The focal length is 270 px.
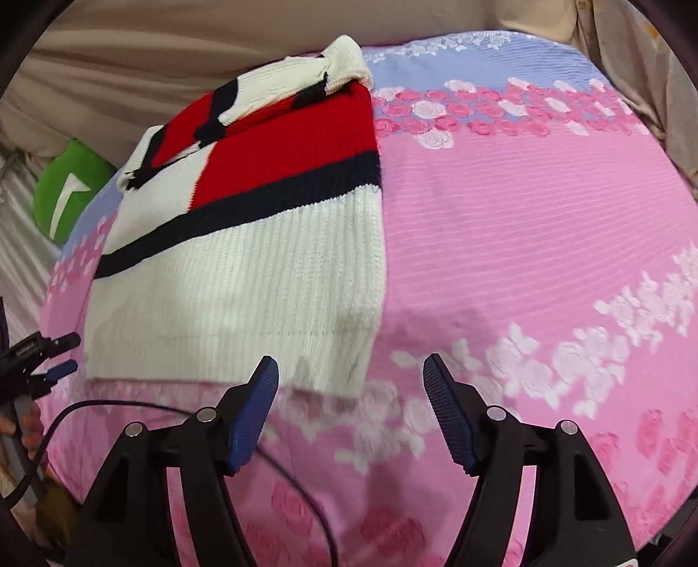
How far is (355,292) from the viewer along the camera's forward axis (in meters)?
0.17

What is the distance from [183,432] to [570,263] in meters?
0.23

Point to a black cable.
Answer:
(130, 403)

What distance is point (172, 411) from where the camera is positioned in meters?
0.17

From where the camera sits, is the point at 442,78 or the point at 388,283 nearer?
the point at 388,283

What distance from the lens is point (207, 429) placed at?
6.4cm

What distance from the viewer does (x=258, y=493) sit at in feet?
0.44

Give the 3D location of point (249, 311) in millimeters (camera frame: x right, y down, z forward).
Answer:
(-73, 15, 185)

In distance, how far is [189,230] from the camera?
9.35 inches

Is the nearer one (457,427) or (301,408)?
(457,427)

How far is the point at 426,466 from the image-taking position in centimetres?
12.1

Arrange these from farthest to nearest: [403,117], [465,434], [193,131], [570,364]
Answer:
1. [193,131]
2. [403,117]
3. [570,364]
4. [465,434]

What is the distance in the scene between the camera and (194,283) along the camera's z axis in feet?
0.69

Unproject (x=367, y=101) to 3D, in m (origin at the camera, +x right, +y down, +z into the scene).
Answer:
(0.019, -0.215, 0.250)

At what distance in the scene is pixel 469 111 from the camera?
22.2 centimetres

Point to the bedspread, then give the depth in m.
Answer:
(524, 239), 0.157 m

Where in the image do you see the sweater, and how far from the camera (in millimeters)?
(244, 270), 202 millimeters

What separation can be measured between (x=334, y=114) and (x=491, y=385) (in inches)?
11.58

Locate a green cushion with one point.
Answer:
[70,187]

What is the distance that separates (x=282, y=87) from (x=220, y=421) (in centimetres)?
40.1

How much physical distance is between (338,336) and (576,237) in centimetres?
19.1
